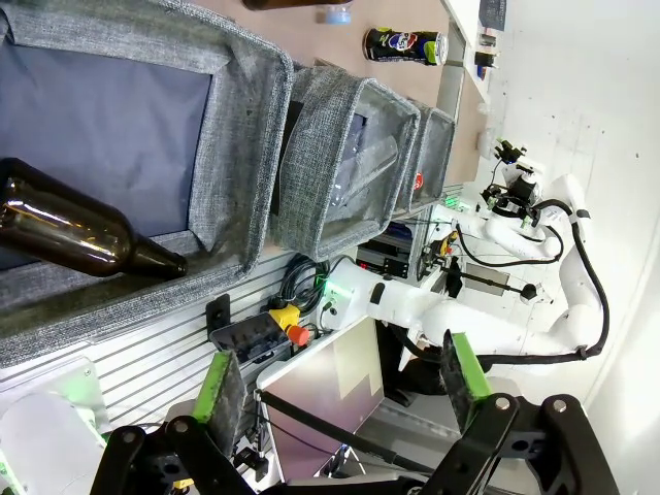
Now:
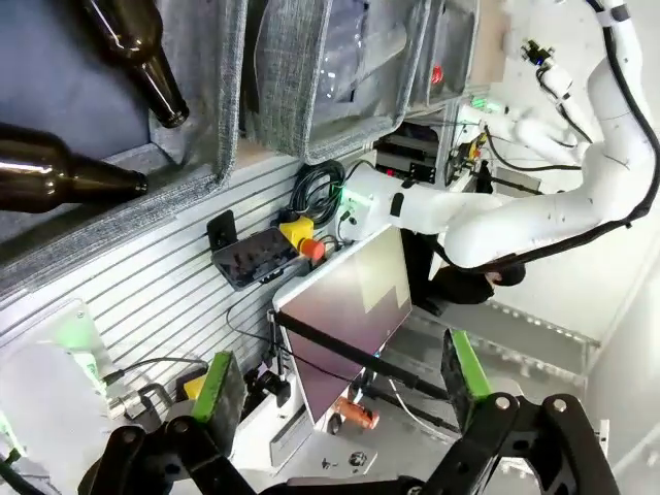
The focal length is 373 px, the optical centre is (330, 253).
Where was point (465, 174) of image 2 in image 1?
[436, 270]
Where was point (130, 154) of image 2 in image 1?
[171, 237]
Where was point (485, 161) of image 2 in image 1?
[455, 257]
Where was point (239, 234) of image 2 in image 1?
[233, 316]
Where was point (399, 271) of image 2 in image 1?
[373, 360]
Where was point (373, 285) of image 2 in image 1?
[349, 371]
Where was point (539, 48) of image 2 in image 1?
[512, 148]
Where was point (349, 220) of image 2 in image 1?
[330, 310]
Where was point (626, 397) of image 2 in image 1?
hidden
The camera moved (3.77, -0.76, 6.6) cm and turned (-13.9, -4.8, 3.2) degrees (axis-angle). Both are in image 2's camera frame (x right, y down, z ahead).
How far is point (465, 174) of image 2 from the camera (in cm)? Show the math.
In image 1: (436, 270)
Lens distortion: too large to triangulate
Depth ≈ 216.9 cm
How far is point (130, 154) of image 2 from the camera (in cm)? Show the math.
In image 1: (171, 237)
Lens distortion: too large to triangulate
Depth ≈ 27.2 cm
